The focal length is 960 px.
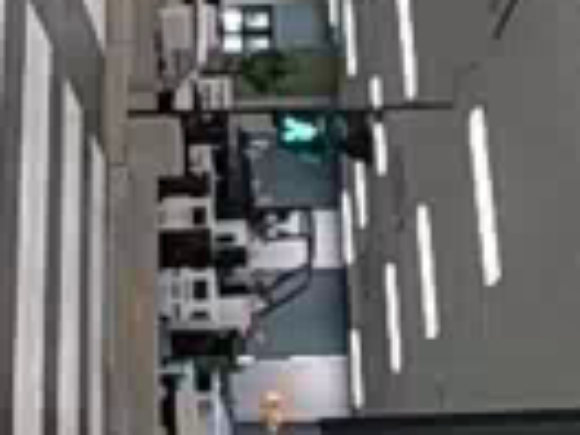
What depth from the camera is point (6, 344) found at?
3869 mm

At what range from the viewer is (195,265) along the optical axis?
310.99 inches

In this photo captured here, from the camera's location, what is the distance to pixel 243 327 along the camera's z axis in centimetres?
778.5

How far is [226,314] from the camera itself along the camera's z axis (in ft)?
25.75

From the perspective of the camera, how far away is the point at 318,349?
25.230 ft

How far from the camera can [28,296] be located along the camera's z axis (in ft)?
13.90

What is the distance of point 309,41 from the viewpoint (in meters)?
7.80

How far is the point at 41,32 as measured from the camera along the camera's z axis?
15.318 ft

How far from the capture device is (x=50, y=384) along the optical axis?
4.62 m
